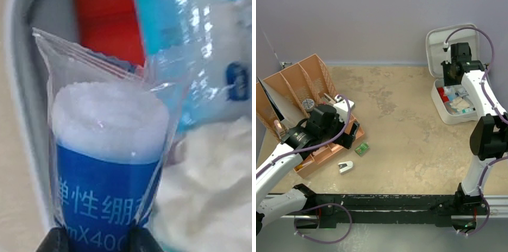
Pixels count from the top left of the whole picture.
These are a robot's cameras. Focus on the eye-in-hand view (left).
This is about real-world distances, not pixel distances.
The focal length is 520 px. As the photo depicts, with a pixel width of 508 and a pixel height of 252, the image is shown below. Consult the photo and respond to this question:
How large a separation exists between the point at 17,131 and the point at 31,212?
5.0 centimetres

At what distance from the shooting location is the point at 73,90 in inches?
5.19

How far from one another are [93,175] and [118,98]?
20mm

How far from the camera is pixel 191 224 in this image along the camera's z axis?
0.278m

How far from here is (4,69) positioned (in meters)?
0.300

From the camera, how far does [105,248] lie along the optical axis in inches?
5.38

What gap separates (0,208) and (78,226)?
18.7 centimetres

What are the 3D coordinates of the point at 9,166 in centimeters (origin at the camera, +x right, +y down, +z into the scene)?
(-7.0, 2.5, 30.6)

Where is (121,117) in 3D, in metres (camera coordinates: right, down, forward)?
(-0.001, -0.002, 0.127)

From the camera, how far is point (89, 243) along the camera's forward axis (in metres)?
0.136

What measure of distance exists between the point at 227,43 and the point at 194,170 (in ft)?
0.230

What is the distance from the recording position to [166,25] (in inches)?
11.16

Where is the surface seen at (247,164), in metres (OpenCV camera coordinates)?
(0.065, 0.021, 0.280)

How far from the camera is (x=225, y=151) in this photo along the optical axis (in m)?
0.283

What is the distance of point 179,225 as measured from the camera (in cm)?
28.0

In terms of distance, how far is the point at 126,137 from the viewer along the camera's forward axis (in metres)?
0.126
